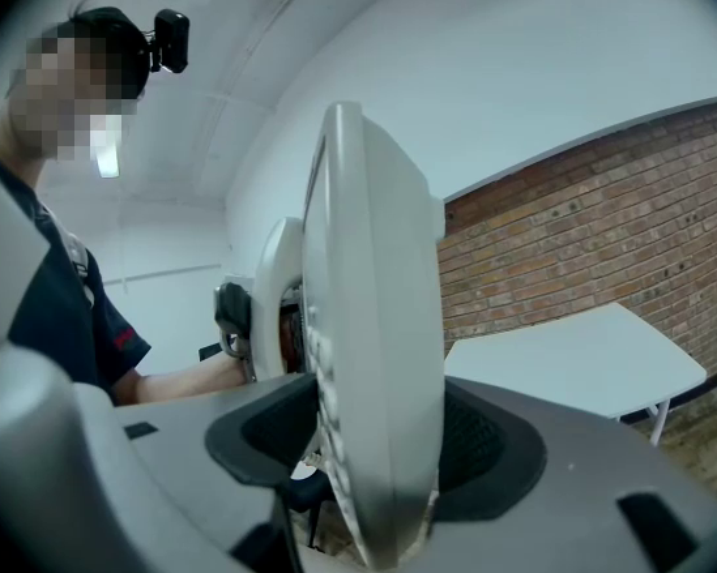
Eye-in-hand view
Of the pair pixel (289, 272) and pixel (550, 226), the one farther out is pixel (550, 226).
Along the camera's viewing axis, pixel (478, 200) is 76.9 cm out.
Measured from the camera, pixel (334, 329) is 6.1 cm away.
